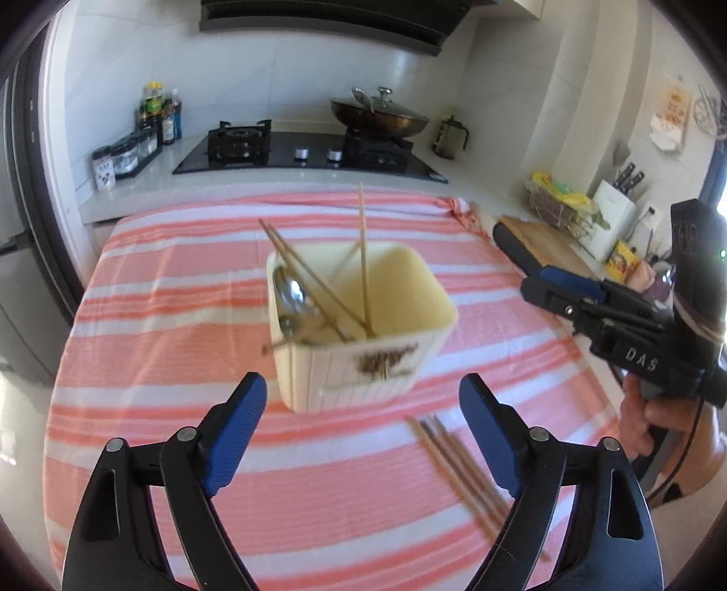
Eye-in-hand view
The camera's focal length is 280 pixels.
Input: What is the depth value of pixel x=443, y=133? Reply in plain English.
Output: Looks like 0.989 meters.
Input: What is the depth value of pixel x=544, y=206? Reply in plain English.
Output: Looks like 0.717 meters.
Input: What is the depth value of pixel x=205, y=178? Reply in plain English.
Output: Looks like 0.511 meters.
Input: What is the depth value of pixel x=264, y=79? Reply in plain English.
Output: Looks like 0.751 meters.
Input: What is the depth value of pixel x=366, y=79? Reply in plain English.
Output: Looks like 0.850 meters.
